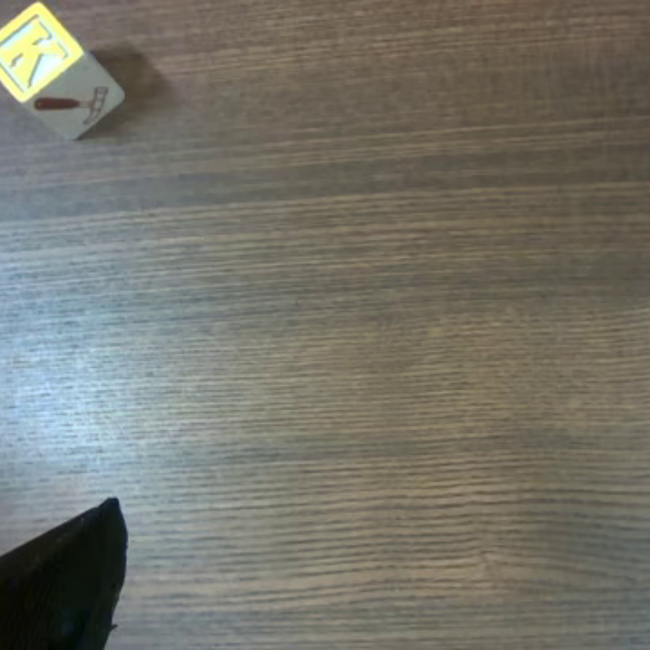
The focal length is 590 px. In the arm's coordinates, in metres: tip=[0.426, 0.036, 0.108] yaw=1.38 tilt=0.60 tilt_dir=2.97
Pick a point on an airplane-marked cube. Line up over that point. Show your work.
Airplane-marked cube: pixel (49, 73)
Spot straight below the gripper: (413, 475)
Error right in the image ~ -0.130 m
Error up in the image ~ 0.142 m
Image right, in the arm's axes = (cos(yaw), sin(yaw)) = (cos(1.38), sin(1.38)) = (0.190, 0.982)
Image up, in the arm's axes = (-sin(yaw), cos(yaw)) = (-0.982, 0.190)
Move = error right * image right + error up * image up = -0.130 * (0.190, 0.982) + 0.142 * (-0.982, 0.190) = (-0.164, -0.101) m
Target = tip + move = (0.426, 0.036) + (-0.164, -0.101) = (0.262, -0.065) m
Distance to move = sqrt((-0.164)**2 + (-0.101)**2) = 0.193 m
Lined up before the move (within 0.02 m)? 0.193 >= 0.02, so no
